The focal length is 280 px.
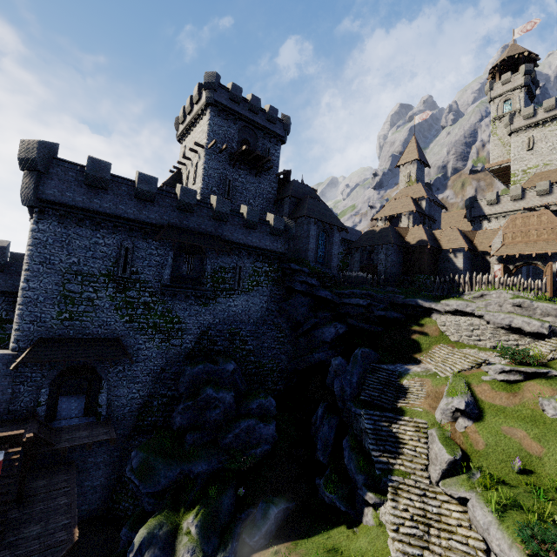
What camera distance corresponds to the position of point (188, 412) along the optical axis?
19453mm

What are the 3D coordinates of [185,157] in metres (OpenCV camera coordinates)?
(-10.87, -14.13, 32.66)

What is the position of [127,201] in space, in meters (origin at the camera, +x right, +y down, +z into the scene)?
(-10.77, -5.49, 19.86)

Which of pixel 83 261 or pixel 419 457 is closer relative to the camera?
pixel 419 457

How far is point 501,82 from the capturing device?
170 feet

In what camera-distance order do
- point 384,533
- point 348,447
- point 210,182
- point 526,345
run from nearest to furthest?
point 384,533
point 348,447
point 526,345
point 210,182

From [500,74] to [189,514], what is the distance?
83.2m

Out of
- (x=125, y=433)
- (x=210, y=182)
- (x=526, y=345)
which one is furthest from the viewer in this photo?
(x=210, y=182)

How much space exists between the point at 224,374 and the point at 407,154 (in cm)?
4742

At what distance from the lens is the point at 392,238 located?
35.6 m

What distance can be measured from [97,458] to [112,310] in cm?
995

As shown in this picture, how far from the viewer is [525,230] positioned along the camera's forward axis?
1164 inches

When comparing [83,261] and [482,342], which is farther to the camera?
[482,342]

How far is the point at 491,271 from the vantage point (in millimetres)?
31484

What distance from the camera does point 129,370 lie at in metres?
20.1

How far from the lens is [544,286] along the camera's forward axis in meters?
24.7

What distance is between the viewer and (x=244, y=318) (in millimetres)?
25875

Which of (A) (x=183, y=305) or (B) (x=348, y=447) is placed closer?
(B) (x=348, y=447)

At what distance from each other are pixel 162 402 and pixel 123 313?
720cm

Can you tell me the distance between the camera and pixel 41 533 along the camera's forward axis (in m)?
12.6

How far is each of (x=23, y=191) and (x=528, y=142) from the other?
66239mm

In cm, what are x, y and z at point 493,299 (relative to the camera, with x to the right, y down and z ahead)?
(1894, 188, 2459)

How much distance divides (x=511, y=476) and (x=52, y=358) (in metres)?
26.0
